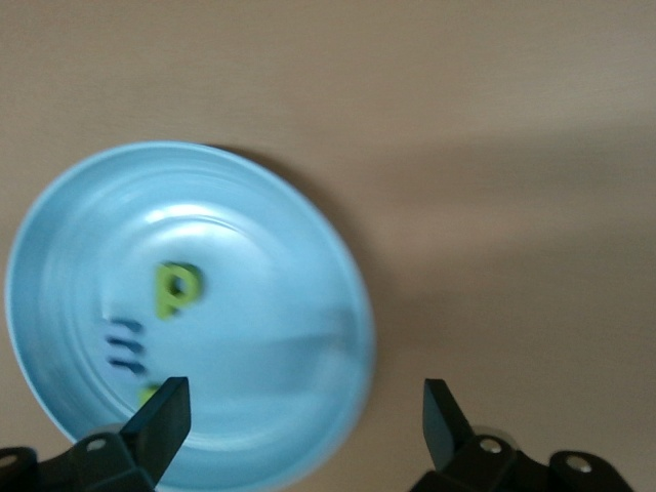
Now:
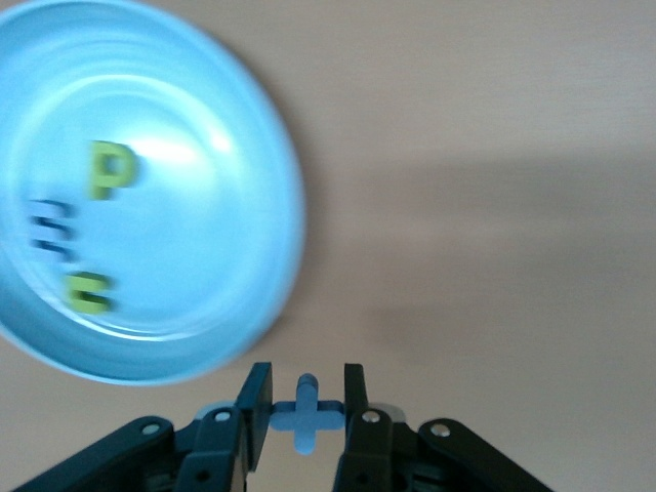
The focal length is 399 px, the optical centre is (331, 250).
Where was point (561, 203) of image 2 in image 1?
[637, 287]
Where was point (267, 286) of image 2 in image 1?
[339, 395]
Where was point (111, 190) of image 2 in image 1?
[179, 309]
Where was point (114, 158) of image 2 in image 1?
[179, 280]
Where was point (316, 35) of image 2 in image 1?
[369, 145]
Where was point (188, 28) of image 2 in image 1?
[249, 162]
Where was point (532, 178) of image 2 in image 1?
[603, 265]
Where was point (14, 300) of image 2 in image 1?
[93, 417]
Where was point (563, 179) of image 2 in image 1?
[637, 264]
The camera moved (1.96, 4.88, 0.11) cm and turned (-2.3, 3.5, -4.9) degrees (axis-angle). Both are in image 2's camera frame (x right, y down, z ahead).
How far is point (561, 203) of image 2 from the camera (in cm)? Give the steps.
In image 1: (637, 287)
Lens distortion: small
Without the rotation = (637, 287) rotated by (2.3, -3.5, 4.9) degrees = (596, 293)
Shift in y = 293 - 203 = 90 px
Pixels from centre = 293 - 250 = 43 px
Depth = (focal length × move down - pixels from centre × move ahead) / shift = (399 × 4.88 - 43 × 0.11) / 90 = (1947.12 - 4.73) / 90 = 1942.39 / 90 = 21.6 cm
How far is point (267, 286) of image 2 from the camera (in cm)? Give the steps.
In image 1: (339, 395)
Lens distortion: small
Without the rotation = (339, 395) rotated by (2.3, -3.5, 4.9) degrees = (303, 376)
Shift in y = 376 - 286 = 90 px
Pixels from centre = 376 - 250 = 126 px
Depth = (focal length × move down - pixels from centre × move ahead) / shift = (399 × 4.88 - 126 × 0.11) / 90 = (1947.12 - 13.86) / 90 = 1933.26 / 90 = 21.5 cm
